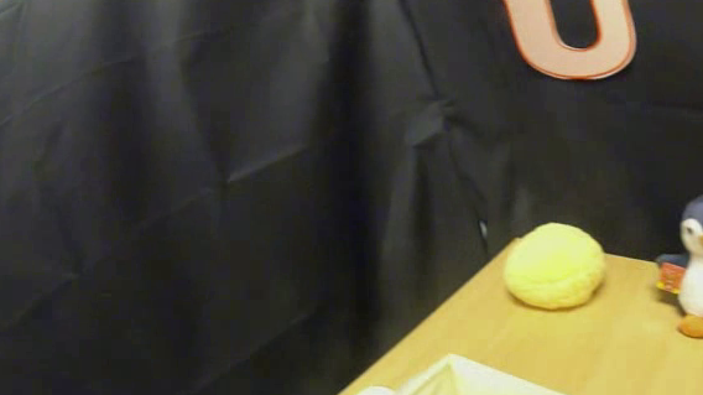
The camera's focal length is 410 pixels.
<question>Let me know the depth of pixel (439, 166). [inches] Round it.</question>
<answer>44 inches</answer>
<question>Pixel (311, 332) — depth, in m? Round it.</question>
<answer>1.01 meters</answer>
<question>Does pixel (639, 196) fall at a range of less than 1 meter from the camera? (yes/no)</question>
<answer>yes</answer>
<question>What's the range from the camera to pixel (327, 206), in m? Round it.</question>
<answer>1.03 meters</answer>
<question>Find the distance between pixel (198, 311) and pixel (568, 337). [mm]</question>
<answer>763 millimeters</answer>
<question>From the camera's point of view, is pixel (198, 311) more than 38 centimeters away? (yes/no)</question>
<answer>yes</answer>
